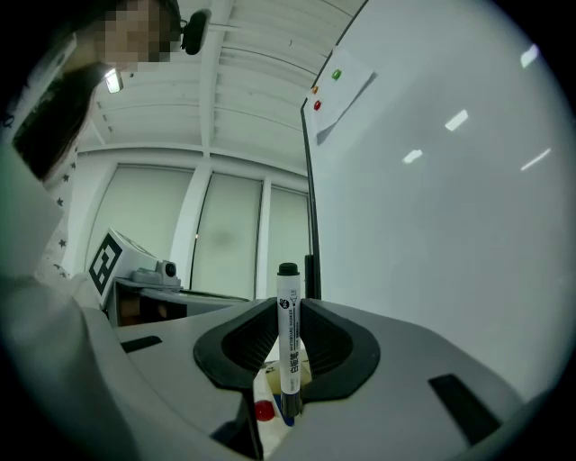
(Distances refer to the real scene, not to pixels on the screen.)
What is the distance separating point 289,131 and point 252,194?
99.6cm

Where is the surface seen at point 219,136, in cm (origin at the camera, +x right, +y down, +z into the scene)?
(-94.8, -126.3, 151.4)

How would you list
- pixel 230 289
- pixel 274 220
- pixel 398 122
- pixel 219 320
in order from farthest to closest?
pixel 274 220 > pixel 230 289 > pixel 398 122 > pixel 219 320

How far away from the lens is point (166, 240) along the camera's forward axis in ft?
4.46

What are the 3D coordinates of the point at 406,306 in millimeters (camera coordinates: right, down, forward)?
(106, 70, 90)

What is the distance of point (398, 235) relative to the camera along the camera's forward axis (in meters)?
0.11

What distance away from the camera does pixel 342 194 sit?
19.7 cm

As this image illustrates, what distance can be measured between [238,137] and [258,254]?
5.173ft

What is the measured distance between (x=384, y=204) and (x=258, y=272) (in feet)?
5.40

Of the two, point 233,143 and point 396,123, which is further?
point 233,143

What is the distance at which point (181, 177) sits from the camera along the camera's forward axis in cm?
157.9

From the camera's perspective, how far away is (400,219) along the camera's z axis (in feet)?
0.36

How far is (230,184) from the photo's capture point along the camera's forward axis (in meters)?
1.80

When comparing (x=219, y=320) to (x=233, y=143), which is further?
(x=233, y=143)

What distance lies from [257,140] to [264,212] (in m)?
0.99

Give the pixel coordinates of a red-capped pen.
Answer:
(262, 411)

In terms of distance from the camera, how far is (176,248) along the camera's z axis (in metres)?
1.26

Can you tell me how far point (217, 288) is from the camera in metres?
1.45
